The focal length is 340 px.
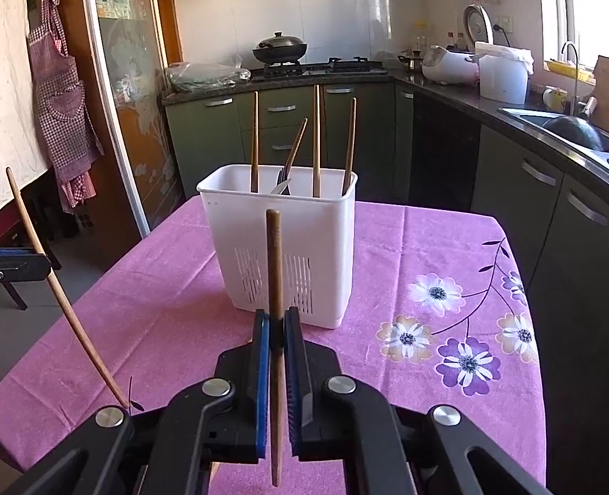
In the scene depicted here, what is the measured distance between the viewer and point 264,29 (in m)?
1.88

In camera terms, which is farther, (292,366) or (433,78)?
(433,78)

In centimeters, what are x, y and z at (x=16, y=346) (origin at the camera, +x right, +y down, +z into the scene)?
(-139.8, 51.0, 116.6)

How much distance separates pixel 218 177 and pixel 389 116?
166.8 cm

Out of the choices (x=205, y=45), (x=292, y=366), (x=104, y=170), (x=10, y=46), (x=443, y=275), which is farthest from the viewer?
(x=205, y=45)

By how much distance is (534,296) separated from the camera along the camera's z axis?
2.440ft

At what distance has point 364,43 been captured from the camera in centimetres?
197.5

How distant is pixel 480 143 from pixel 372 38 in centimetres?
148.8

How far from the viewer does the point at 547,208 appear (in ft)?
2.17

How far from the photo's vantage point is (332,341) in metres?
0.34

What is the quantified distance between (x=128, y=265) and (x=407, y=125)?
1.52m

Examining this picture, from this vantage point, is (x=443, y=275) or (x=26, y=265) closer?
(x=26, y=265)

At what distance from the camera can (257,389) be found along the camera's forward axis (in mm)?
82

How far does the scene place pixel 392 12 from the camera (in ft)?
6.11

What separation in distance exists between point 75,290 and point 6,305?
21.49 inches

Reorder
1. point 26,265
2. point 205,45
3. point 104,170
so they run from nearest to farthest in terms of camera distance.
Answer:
point 26,265, point 104,170, point 205,45

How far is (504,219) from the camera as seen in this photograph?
876 millimetres

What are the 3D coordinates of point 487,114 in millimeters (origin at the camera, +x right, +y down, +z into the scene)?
(561, -389, 855)

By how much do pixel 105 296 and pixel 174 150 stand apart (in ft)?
5.45

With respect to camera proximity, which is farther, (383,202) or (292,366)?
(383,202)

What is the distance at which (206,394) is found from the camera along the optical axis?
0.251ft

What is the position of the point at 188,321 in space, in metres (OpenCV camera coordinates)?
(-0.136, 0.088, 0.378)

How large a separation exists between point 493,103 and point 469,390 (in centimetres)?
111.6
